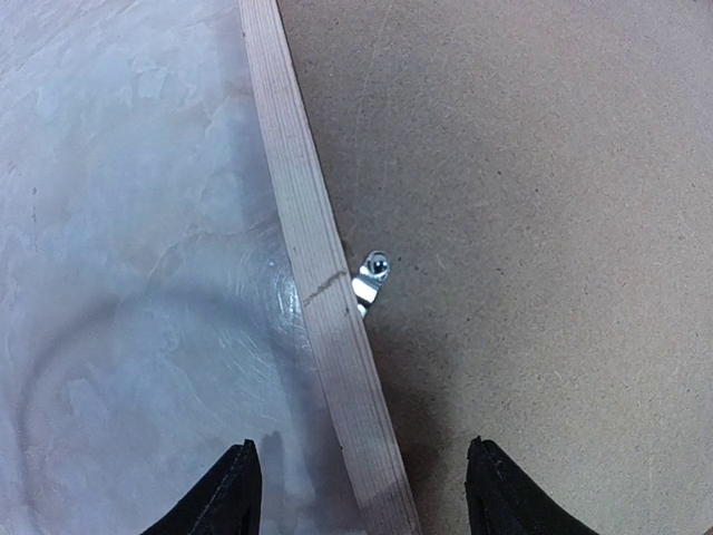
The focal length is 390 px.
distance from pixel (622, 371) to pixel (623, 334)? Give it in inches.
0.5

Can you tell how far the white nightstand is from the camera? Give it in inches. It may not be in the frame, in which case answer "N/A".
N/A

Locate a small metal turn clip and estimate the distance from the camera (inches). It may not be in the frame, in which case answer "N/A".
(373, 275), 4.6 inches

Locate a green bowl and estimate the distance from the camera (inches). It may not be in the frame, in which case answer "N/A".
N/A

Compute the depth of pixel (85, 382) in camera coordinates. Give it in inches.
4.6

